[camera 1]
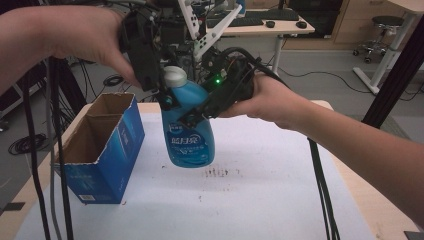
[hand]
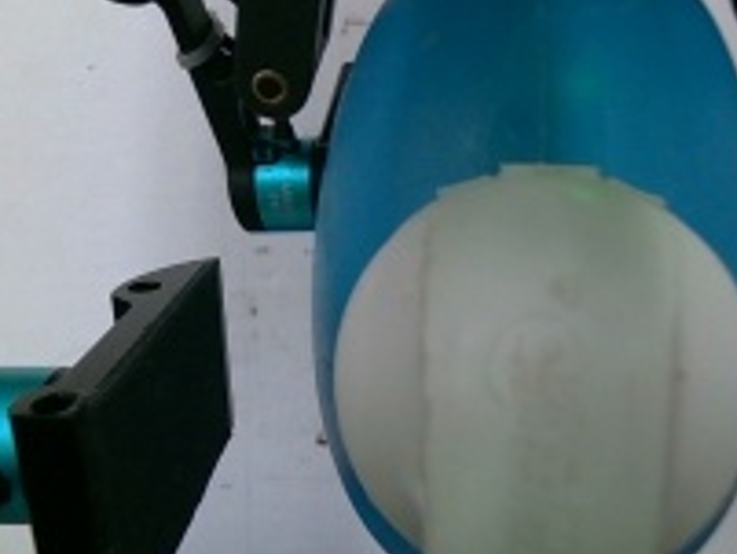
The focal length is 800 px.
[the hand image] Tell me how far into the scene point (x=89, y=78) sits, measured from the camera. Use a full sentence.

Point (x=89, y=78) appears at a camera distance of 42.6 cm.

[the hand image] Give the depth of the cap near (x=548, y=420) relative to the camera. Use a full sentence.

The camera's distance to the cap near (x=548, y=420) comes out to 6.1 cm.

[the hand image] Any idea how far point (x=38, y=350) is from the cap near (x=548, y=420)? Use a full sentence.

The actual distance between point (x=38, y=350) and the cap near (x=548, y=420) is close to 42.0 cm.

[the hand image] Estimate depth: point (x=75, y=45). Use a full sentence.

The camera is separated from point (x=75, y=45) by 42.7 cm.

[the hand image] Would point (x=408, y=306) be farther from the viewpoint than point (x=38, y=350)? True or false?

false

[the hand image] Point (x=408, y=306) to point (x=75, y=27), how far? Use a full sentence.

The Euclidean distance from point (x=408, y=306) to point (x=75, y=27) measures 41.2 cm.

